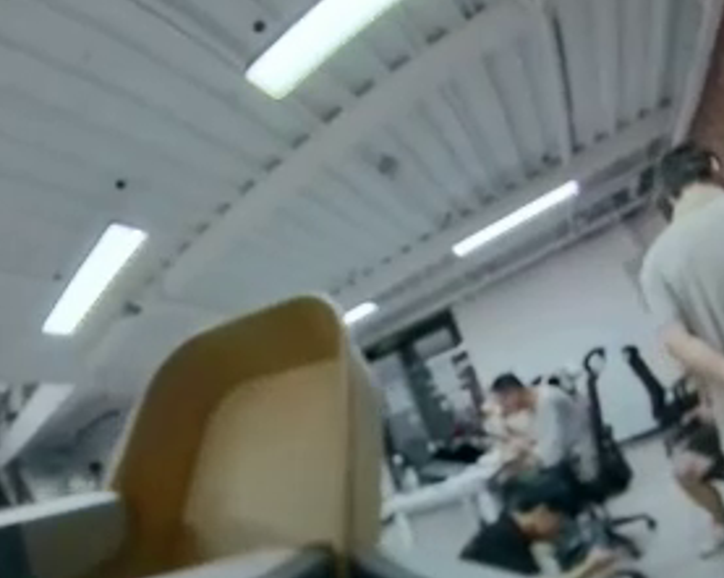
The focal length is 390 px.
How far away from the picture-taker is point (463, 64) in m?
1.973

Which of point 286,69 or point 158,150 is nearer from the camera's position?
point 286,69

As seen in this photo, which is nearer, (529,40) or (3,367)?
(529,40)

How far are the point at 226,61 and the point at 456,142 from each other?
1.747m

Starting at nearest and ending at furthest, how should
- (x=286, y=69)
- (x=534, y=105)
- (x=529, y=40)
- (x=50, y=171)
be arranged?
(x=286, y=69) → (x=50, y=171) → (x=529, y=40) → (x=534, y=105)

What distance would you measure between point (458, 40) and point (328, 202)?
1467 millimetres

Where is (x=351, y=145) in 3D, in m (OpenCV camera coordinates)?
(-0.056, -0.835, 2.257)

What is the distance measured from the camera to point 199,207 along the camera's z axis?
2501 mm

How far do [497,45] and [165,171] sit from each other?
193.9 centimetres

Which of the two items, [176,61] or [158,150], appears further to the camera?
[158,150]

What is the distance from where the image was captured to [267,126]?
215.6 centimetres

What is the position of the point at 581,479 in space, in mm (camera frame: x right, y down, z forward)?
(1235, 1017, 1855)

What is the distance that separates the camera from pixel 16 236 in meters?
1.958

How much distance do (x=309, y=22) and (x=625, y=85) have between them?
9.115 feet

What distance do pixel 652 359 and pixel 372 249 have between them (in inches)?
130.34

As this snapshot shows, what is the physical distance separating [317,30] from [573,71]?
2.096m

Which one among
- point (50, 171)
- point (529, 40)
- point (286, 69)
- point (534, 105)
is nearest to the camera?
point (286, 69)

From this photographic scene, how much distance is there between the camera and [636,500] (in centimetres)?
228.8

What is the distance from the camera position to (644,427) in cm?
381.5

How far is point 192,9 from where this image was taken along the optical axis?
144.2 cm

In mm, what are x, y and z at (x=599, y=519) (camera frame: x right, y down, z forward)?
(1398, 1274, 1830)

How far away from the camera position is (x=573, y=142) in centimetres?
330.4

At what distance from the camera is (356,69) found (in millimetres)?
2024
